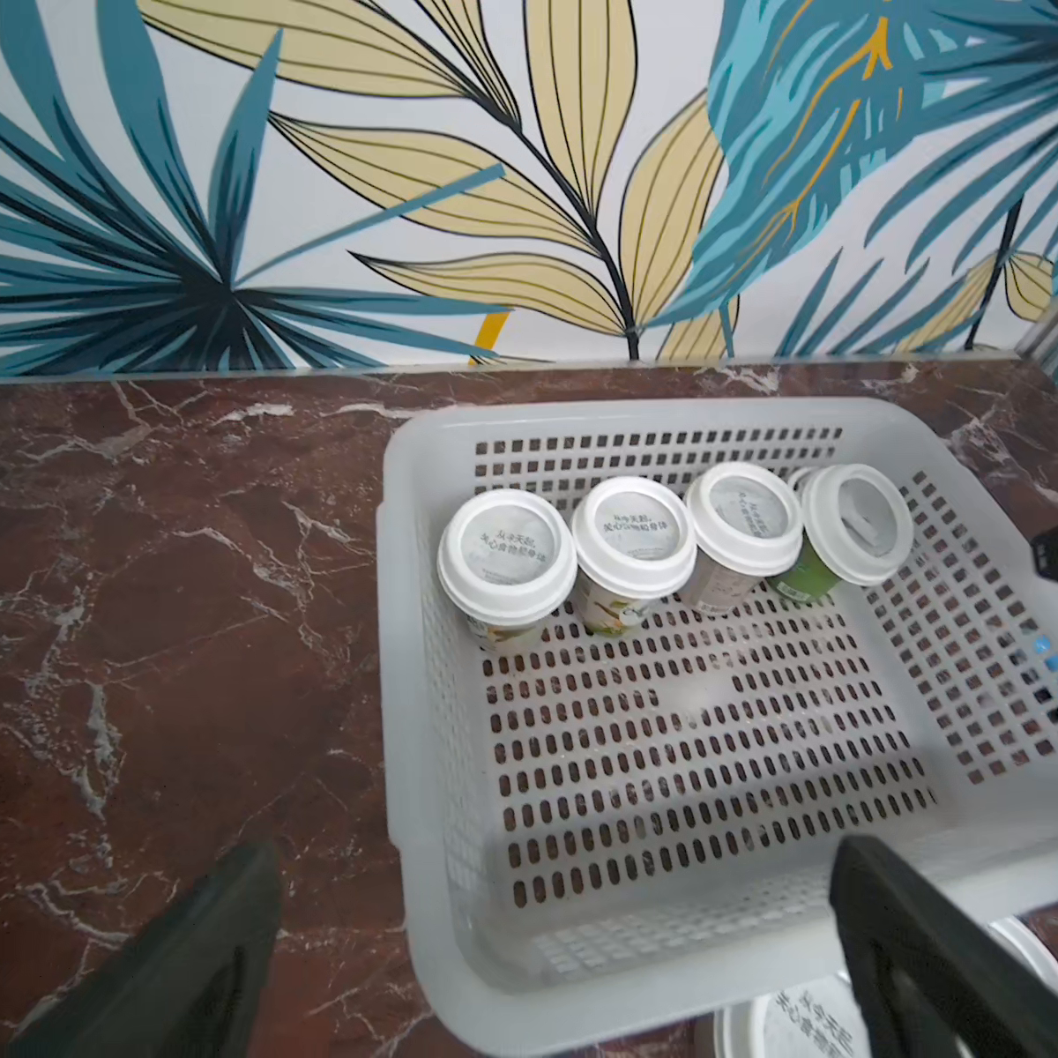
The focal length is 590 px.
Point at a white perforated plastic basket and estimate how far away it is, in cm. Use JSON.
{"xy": [629, 791], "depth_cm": 32.3}
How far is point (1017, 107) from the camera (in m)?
0.510
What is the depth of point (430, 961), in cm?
18.3
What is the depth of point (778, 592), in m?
0.415
